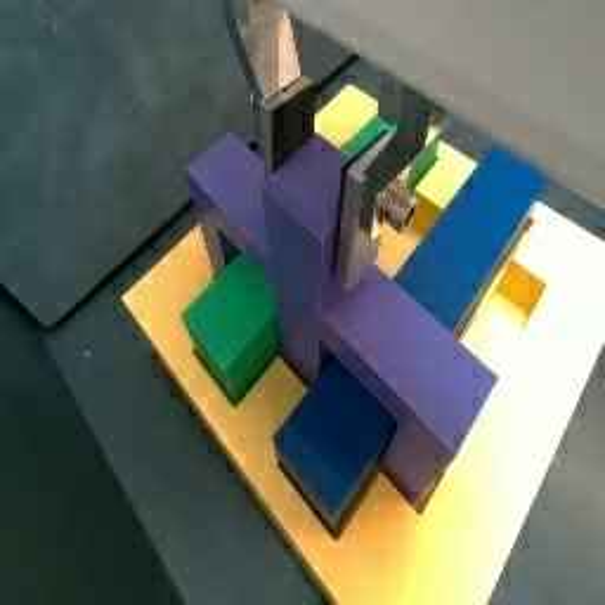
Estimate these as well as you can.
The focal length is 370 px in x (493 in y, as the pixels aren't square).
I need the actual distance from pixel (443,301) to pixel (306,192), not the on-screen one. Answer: In the real scene, pixel (443,301) and pixel (306,192) are separated by 0.095 metres, point to point.
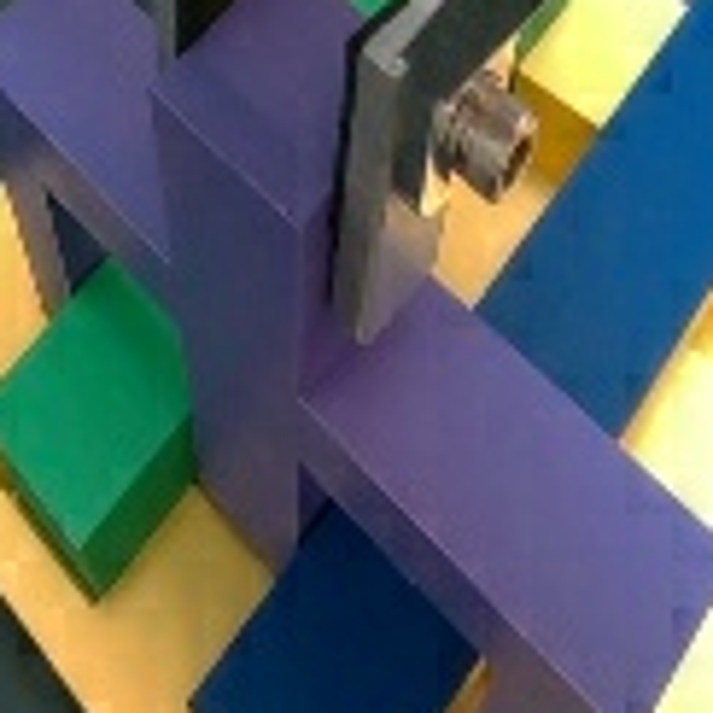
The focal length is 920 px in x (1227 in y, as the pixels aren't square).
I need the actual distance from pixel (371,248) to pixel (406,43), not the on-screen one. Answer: In the real scene, pixel (371,248) and pixel (406,43) are separated by 0.023 metres, point to point.
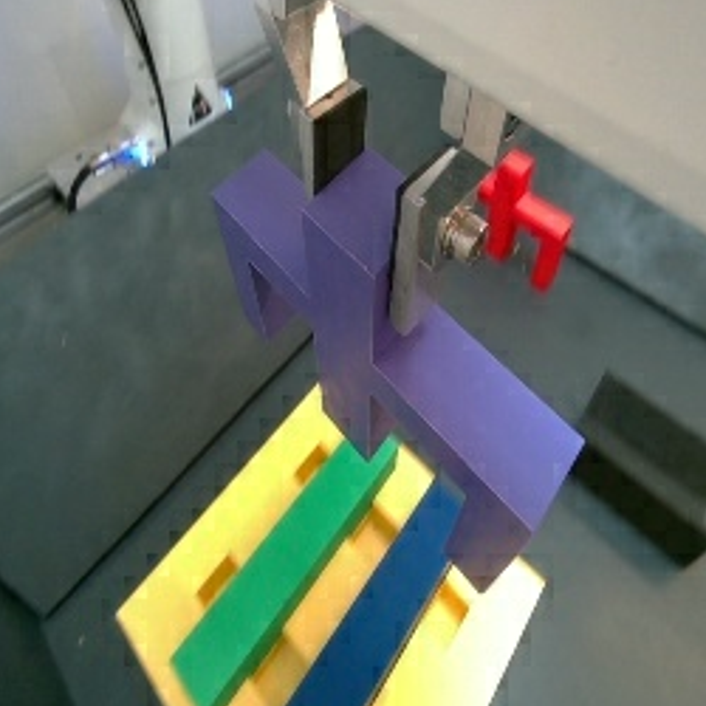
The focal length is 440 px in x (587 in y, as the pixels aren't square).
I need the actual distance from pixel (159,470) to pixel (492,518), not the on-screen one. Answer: In the real scene, pixel (159,470) and pixel (492,518) are separated by 0.363 metres, point to point.
